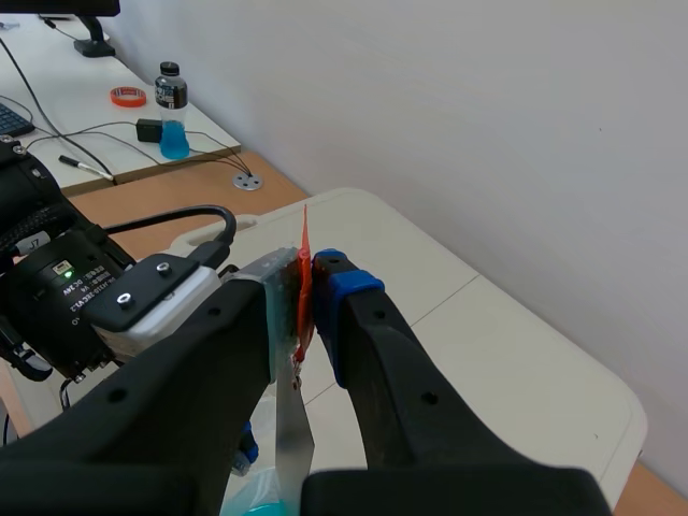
Of the point at (x=228, y=205) and the point at (x=661, y=190), the one in front from the camera's view is the point at (x=661, y=190).
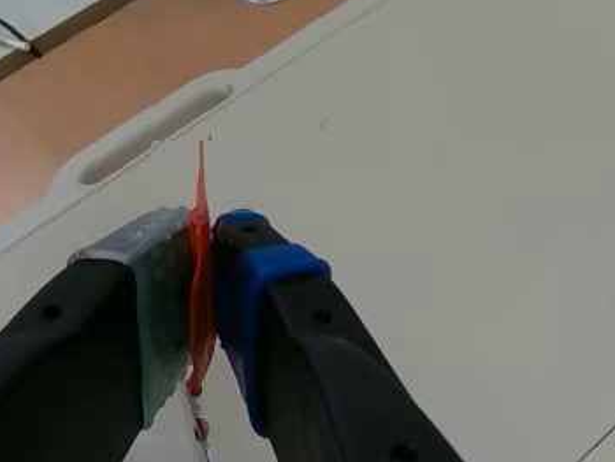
Of the point at (x=415, y=341) and the orange handle @ (x=201, y=262), the one in front from the camera's view is the orange handle @ (x=201, y=262).
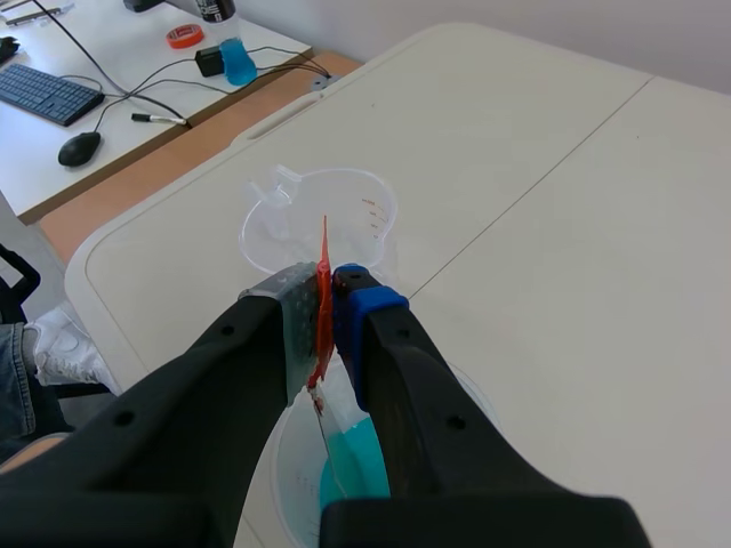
Of the blue solution @ (x=361, y=462) and the keyboard @ (x=47, y=91), the one in front from the camera's view is the blue solution.
